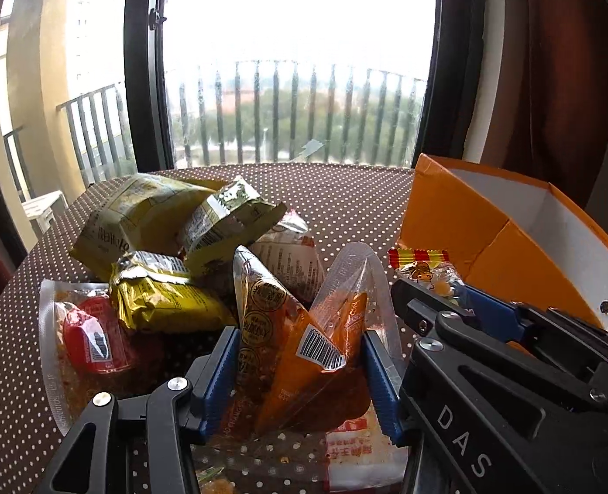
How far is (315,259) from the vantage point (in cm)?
22.0

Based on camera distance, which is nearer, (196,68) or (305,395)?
(305,395)

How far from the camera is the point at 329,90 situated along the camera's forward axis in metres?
0.616

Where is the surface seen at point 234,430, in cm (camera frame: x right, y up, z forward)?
(-3.2, -8.4, 10.0)

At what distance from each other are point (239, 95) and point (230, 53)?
0.120m

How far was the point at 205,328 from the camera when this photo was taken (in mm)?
189

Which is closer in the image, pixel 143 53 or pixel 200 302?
pixel 200 302

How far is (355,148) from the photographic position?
729 millimetres

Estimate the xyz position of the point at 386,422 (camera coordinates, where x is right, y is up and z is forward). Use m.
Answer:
(0.026, -0.054, 0.068)

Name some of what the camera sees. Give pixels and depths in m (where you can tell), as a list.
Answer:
- red-labelled clear pack (87, 344)
- gold packet (161, 301)
- white bag (287, 256): 0.220 m
- orange clear-topped snack pouch (297, 335)

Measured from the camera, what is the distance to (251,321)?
107mm

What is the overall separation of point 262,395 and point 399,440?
0.066 m

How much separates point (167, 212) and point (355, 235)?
21.4cm

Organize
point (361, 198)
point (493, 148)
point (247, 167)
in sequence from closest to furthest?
point (361, 198), point (247, 167), point (493, 148)

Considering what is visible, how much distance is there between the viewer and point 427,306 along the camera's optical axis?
4.30 inches

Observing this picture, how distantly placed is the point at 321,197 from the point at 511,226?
286 mm

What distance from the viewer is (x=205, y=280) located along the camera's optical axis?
8.38 inches

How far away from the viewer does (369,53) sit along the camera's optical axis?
554 millimetres
